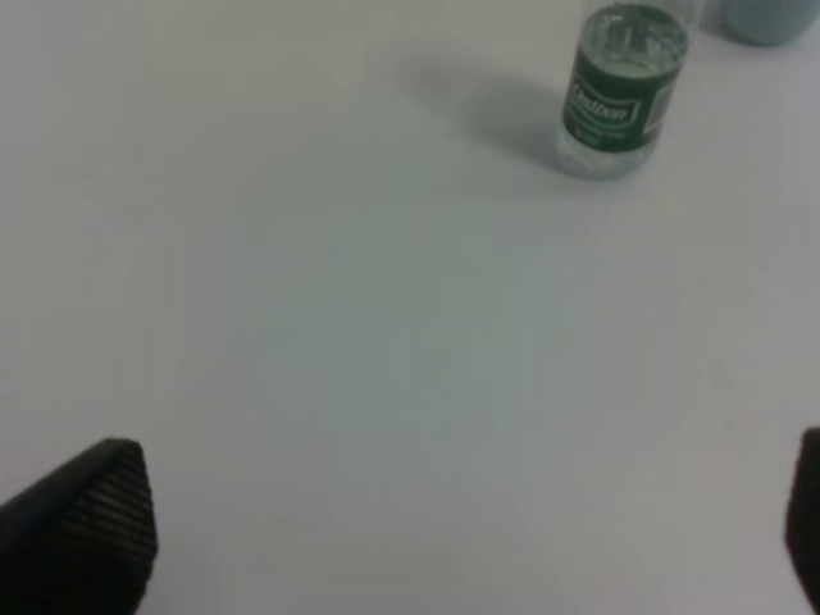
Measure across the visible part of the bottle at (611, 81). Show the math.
Physical size ≈ 4.7 cm
Endpoints: (572, 73), (670, 95)
Apparent size = √((670 − 572)² + (95 − 73)²) = 100 px
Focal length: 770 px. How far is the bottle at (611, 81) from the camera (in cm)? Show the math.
Distance from the camera = focal length × physical size / apparent size = 770 × 4.7 / 100 = 36.2 cm
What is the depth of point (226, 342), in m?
0.37
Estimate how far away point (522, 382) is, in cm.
35.7
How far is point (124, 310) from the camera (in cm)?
37.4
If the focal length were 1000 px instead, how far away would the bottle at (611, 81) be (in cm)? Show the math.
Distance from the camera = focal length × physical size / apparent size = 1000 × 4.7 / 100 = 47.0 cm
